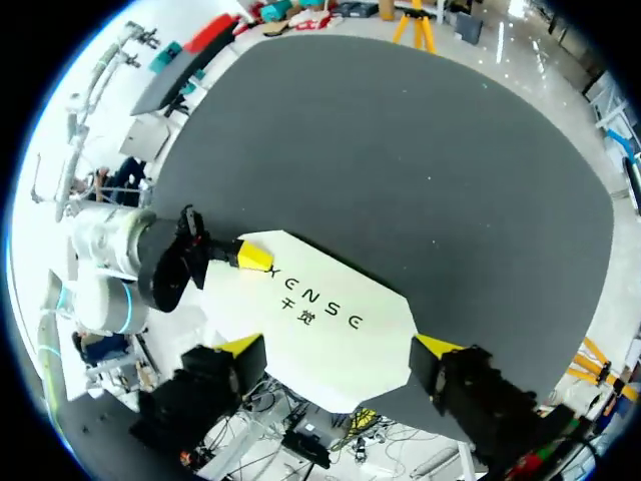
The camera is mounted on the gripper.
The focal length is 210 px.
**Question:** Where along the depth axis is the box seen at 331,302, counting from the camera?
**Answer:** 0.226 m

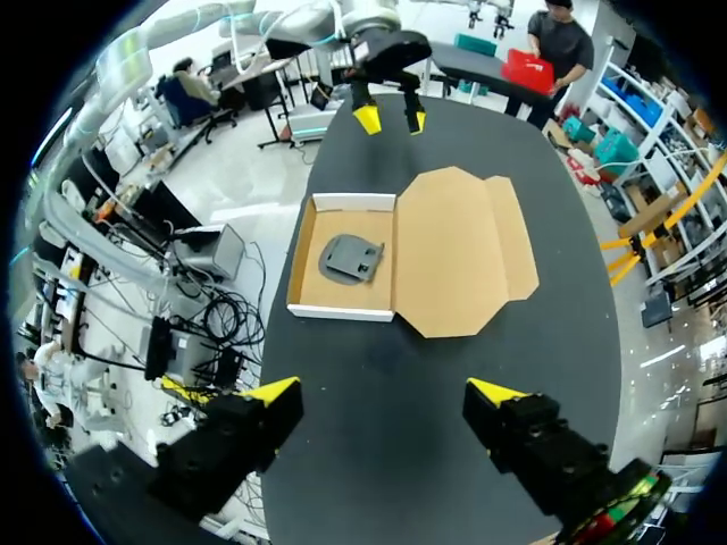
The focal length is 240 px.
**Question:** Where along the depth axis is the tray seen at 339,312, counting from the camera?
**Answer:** 0.303 m

